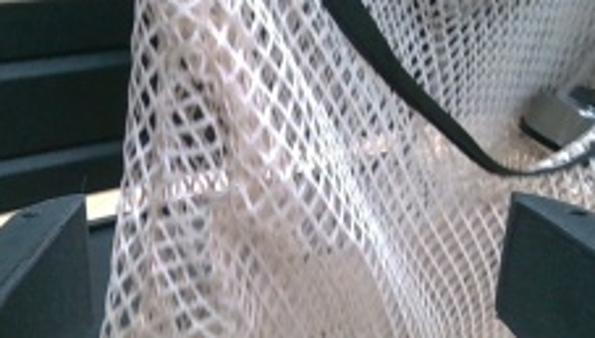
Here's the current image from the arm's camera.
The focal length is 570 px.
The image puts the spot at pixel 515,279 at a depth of 100 mm.
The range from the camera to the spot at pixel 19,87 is 157 mm.
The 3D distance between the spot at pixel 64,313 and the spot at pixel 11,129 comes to 99 mm.
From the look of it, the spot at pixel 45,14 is 153 mm from the camera.
